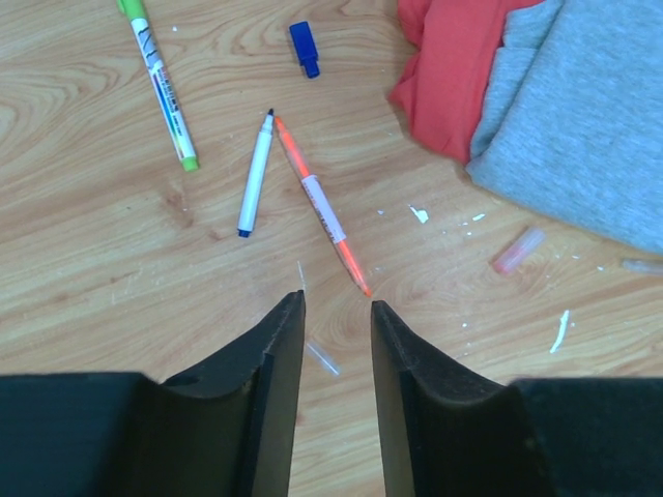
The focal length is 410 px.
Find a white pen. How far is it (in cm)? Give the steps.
Location: (261, 152)
Edge pixels: (243, 237), (269, 110)
Size in pixels = √((269 − 243)² + (237 − 110)²) = 130 px
Real size ≈ 8.6 cm
Distance = focal length × real size / size in pixels = 410 × 8.6 / 130 = 27.1 cm
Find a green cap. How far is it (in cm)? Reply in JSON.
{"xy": [190, 165], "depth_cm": 26.6}
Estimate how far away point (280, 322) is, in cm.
11.3
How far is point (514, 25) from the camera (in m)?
0.245
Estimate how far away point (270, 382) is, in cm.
8.0
